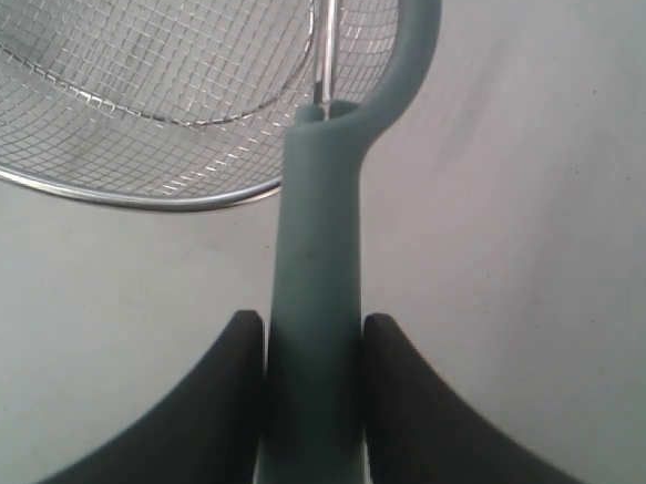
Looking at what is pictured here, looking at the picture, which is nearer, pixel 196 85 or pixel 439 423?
pixel 439 423

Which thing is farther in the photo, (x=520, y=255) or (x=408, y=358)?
(x=520, y=255)

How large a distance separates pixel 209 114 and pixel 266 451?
0.228m

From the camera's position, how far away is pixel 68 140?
11.00 inches

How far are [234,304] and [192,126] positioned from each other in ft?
0.305

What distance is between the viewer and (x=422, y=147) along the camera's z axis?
268mm

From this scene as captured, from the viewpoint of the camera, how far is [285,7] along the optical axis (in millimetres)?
268

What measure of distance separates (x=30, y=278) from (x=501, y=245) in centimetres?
24.0

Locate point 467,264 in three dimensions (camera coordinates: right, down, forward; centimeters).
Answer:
(7.0, 1.1, 26.9)

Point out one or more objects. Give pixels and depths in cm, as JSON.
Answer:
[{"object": "peeler", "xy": [316, 224], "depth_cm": 11.2}]

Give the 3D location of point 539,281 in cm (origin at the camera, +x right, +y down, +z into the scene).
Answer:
(10.3, 1.9, 26.7)

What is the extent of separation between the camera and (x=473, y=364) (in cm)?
27.0

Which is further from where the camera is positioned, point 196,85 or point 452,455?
point 196,85

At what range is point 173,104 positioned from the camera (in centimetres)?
27.5

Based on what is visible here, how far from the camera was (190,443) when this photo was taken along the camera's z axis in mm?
70

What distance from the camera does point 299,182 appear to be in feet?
0.378

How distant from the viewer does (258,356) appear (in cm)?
10.3

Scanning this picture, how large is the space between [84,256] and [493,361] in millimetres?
212
